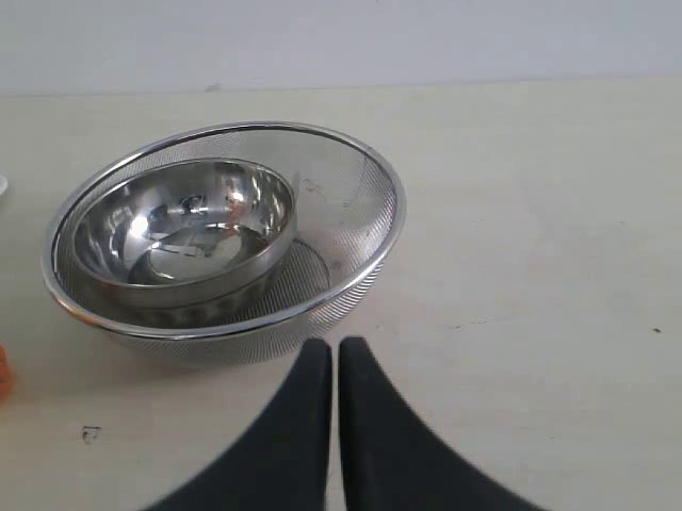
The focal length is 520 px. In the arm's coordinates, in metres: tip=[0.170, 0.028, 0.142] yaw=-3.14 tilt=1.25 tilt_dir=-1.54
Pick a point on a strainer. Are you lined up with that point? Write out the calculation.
Strainer: pixel (352, 213)
Spot straight below the gripper: below the image
Error right in the image ≈ 0.002 m
Error up in the image ≈ 0.206 m
Image right, in the arm's axes = (cos(yaw), sin(yaw)) = (cos(-3.14), sin(-3.14)) = (-1.000, -0.002)
Image up, in the arm's axes = (-sin(yaw), cos(yaw)) = (0.002, -1.000)
Move = error right * image right + error up * image up = 0.002 * (-1.000, -0.002) + 0.206 * (0.002, -1.000) = (-0.002, -0.206) m
Target = tip + move = (0.170, 0.028) + (-0.002, -0.206) = (0.168, -0.178) m
Length of the move = sqrt((-0.002)^2 + (-0.206)^2) = 0.206 m
Lined up (within 0.02 m)? 0.206 >= 0.02, so no
